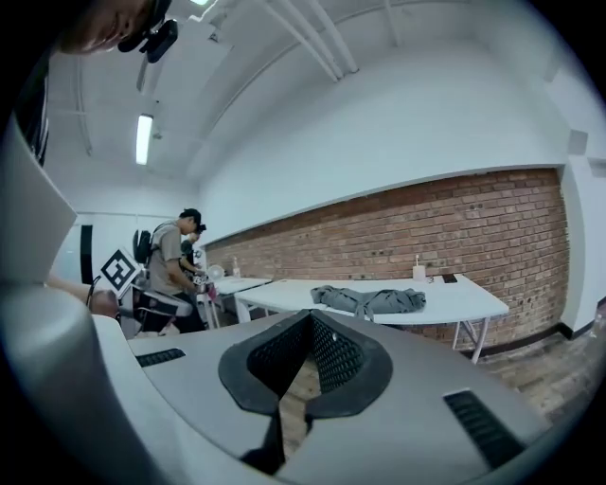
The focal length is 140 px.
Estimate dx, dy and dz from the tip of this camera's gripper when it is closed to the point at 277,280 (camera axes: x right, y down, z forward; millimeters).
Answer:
(-345, 375, 1402)

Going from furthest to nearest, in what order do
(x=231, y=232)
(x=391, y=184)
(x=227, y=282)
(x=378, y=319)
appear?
(x=231, y=232), (x=227, y=282), (x=391, y=184), (x=378, y=319)

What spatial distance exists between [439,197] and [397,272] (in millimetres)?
622

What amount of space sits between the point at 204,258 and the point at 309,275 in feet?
10.275

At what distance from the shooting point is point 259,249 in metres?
1.806

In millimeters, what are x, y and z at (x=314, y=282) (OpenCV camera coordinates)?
(40, 364, 1235)

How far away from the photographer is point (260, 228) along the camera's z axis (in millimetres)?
1789

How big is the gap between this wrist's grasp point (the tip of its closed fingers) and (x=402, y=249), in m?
1.067

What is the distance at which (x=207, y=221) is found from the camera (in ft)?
8.556

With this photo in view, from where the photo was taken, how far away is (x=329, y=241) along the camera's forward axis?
126.1cm

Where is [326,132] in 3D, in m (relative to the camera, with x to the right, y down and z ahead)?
(0.141, -0.974, 1.087)

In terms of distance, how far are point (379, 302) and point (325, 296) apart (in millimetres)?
262

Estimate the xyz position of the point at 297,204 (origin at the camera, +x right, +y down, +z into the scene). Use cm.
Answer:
(-11.3, -34.1, 127.3)

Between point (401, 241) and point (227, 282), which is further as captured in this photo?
point (227, 282)

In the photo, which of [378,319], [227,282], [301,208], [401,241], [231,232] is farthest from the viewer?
[231,232]

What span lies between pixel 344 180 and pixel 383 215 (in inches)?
15.62

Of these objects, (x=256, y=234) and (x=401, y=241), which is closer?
(x=401, y=241)

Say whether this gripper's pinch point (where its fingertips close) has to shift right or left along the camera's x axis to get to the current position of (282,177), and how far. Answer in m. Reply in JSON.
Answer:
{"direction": "left", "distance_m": 0.275}

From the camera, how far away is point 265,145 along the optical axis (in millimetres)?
1537

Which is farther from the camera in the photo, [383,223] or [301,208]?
[301,208]

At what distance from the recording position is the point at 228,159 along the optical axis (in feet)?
6.912

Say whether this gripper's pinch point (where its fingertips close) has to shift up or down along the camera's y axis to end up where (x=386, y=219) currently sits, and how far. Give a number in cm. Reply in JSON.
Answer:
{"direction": "up", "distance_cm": 22.0}

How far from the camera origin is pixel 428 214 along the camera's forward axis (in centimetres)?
82.6

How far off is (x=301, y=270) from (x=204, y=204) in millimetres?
2844

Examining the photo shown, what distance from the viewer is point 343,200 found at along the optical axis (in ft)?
3.601

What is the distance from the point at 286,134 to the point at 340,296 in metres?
1.653

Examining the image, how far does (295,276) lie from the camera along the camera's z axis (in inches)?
58.04
